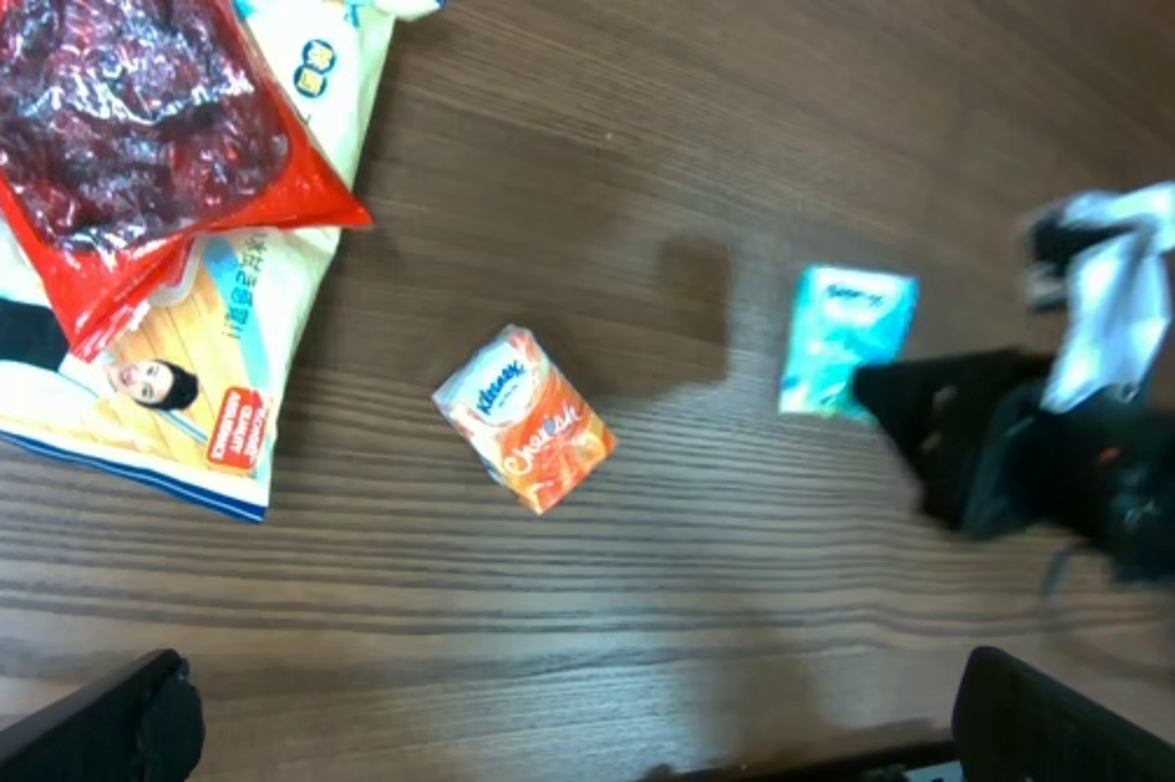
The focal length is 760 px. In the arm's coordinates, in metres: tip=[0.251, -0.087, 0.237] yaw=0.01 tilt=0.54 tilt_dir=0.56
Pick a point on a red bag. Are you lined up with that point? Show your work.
Red bag: pixel (106, 106)
Going straight down, the gripper lands at: (296, 404)
Error right in the image ≈ -0.056 m
Error up in the image ≈ 0.102 m
Image right, in the arm's axes = (cos(yaw), sin(yaw)) = (cos(0.01), sin(0.01)) = (1.000, 0.010)
Image up, in the arm's axes = (-sin(yaw), cos(yaw)) = (-0.010, 1.000)
Move = error right · image right + error up · image up = -0.056 · (1.000, 0.010) + 0.102 · (-0.010, 1.000) = (-0.057, 0.101) m
New position = tip + move = (0.251, -0.087) + (-0.057, 0.101) = (0.194, 0.014) m
Distance to move = √((-0.057)² + 0.101²) = 0.116 m
Lined up (within 0.02 m)? 0.116 ≥ 0.02, so no
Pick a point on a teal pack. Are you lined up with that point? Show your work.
Teal pack: pixel (853, 304)
Going straight down, the gripper lands at: (296, 404)
Error right in the image ≈ 0.277 m
Error up in the image ≈ 0.040 m
Image right, in the arm's axes = (cos(yaw), sin(yaw)) = (cos(0.01), sin(0.01)) = (1.000, 0.010)
Image up, in the arm's axes = (-sin(yaw), cos(yaw)) = (-0.010, 1.000)
Move = error right · image right + error up · image up = 0.277 · (1.000, 0.010) + 0.040 · (-0.010, 1.000) = (0.277, 0.043) m
New position = tip + move = (0.251, -0.087) + (0.277, 0.043) = (0.528, -0.044) m
Distance to move = √(0.277² + 0.043²) = 0.280 m
Lined up (within 0.02 m)? 0.280 ≥ 0.02, so no
